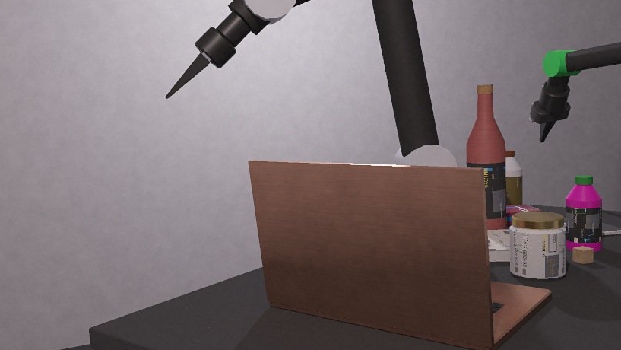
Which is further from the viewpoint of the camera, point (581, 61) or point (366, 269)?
point (581, 61)

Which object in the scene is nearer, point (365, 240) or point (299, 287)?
point (365, 240)

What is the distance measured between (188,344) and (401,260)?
0.284 meters

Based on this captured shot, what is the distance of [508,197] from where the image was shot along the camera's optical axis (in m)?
1.487

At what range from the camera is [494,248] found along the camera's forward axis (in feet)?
3.617

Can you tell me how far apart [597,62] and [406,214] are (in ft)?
2.691

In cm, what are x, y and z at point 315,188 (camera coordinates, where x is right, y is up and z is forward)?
(0.7, -1.7, 81.6)

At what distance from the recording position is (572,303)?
0.870 m

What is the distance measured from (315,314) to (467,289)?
0.773ft

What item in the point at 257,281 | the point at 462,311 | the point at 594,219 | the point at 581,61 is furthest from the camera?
the point at 581,61

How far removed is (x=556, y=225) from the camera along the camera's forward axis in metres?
0.965

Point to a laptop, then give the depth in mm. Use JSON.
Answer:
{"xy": [386, 250], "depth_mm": 774}

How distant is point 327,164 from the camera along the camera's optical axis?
795 mm

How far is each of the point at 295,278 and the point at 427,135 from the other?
1.833 feet

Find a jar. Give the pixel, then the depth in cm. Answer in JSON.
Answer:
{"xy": [537, 246], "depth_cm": 96.4}

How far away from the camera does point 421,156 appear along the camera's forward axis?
51.27 inches

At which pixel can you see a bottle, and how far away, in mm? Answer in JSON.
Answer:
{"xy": [489, 158], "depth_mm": 1236}

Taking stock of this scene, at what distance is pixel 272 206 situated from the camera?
2.855ft

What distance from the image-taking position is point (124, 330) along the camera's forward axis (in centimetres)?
85.7

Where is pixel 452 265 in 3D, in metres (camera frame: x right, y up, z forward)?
(0.161, -0.103, 0.723)
